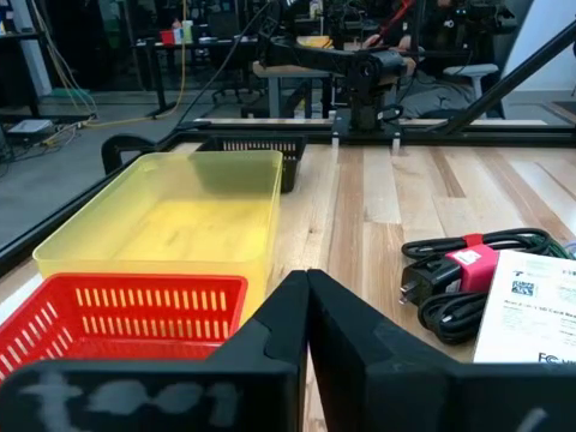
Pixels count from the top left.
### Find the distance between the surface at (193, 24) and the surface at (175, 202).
Close to 160.6 inches.

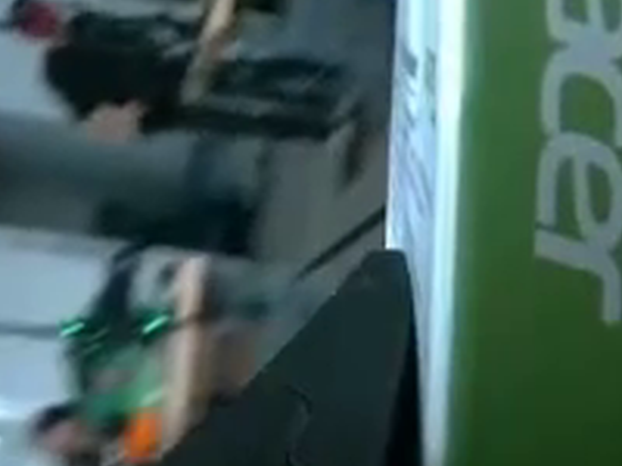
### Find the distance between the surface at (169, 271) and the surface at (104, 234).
Close to 28.7 inches.

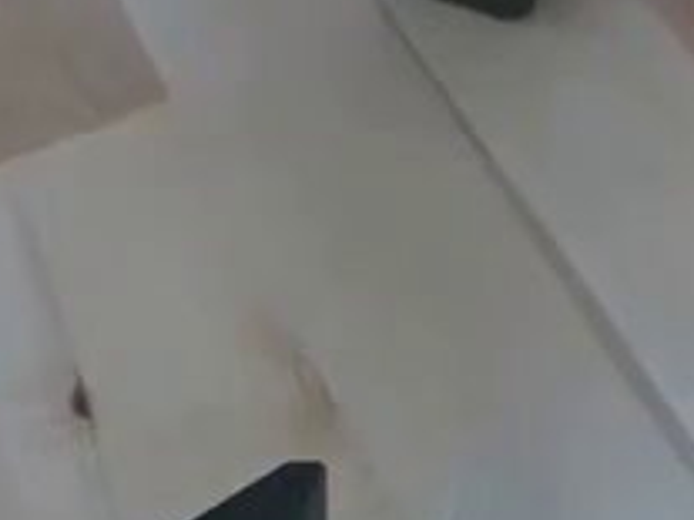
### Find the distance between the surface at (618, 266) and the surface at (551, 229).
Close to 0.5 inches.

